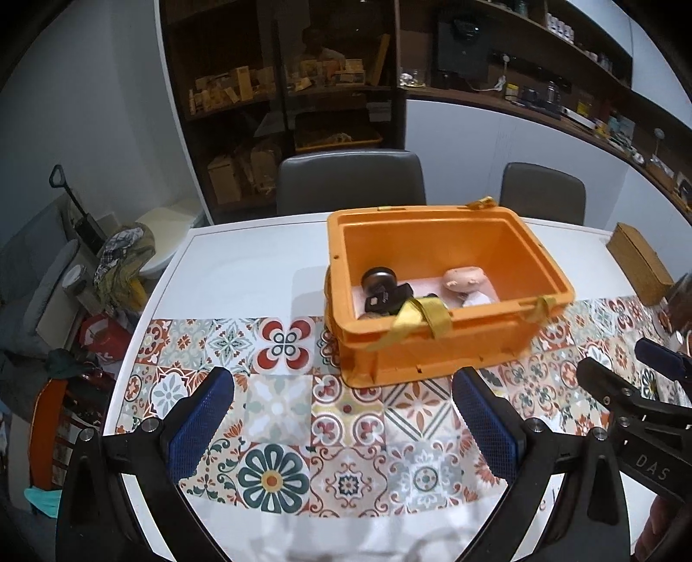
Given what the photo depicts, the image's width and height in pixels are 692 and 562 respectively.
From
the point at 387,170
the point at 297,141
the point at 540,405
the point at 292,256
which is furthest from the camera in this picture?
the point at 297,141

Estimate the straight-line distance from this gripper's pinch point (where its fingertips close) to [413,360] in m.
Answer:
0.210

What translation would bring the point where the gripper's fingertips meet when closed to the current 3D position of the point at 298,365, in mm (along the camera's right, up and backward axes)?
(-62, -65, -233)

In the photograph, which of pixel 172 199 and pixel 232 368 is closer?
pixel 232 368

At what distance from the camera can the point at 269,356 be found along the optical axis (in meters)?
0.374

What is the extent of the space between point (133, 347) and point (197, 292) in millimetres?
174

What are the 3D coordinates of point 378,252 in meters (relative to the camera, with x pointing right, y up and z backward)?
(0.052, 0.062, -0.386)

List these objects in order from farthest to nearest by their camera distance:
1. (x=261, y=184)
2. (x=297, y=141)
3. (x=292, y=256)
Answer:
(x=261, y=184) > (x=297, y=141) > (x=292, y=256)

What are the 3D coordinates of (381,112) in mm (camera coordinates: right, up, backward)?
(210, 989, -1190)

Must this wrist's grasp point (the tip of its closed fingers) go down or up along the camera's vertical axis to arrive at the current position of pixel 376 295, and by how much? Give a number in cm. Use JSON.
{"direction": "up", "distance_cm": 3.3}

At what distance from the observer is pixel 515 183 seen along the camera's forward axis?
553 mm

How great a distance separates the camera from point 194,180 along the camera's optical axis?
3.067 ft

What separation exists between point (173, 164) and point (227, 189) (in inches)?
19.84

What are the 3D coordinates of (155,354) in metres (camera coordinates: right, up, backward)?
(-0.332, -0.106, -0.376)

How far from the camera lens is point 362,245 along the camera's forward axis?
37.4 centimetres

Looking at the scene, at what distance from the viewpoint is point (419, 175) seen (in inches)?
24.34

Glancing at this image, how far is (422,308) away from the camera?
0.737 ft

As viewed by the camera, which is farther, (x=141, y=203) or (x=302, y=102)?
(x=141, y=203)

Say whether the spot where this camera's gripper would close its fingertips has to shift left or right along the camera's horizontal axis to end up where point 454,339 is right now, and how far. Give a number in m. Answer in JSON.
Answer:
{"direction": "right", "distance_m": 0.128}

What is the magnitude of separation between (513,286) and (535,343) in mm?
107

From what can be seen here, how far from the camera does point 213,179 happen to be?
1.020 m

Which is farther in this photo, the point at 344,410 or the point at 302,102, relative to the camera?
the point at 302,102

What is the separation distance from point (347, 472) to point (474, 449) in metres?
0.160

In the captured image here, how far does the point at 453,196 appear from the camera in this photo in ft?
3.267

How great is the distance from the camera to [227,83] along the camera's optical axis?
724 millimetres

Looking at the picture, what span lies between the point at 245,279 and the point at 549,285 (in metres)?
0.500

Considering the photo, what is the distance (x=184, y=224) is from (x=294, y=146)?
0.670 meters
